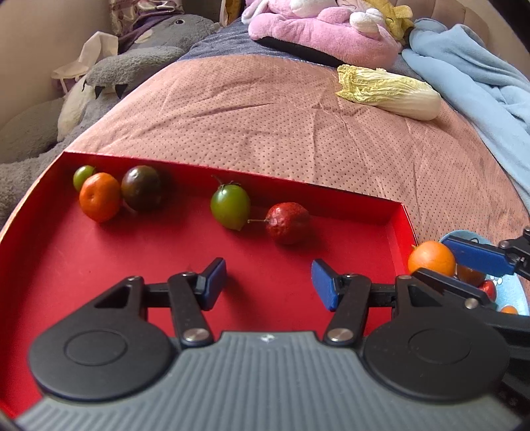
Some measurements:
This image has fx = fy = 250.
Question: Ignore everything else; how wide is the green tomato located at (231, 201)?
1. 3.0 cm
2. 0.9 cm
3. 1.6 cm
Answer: 1. 3.0 cm

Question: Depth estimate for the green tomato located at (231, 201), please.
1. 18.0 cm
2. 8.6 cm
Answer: 1. 18.0 cm

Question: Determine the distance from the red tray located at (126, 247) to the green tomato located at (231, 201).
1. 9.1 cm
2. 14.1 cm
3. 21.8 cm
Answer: 1. 9.1 cm

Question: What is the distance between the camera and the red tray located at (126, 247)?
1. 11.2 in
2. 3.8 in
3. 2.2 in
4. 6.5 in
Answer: 4. 6.5 in

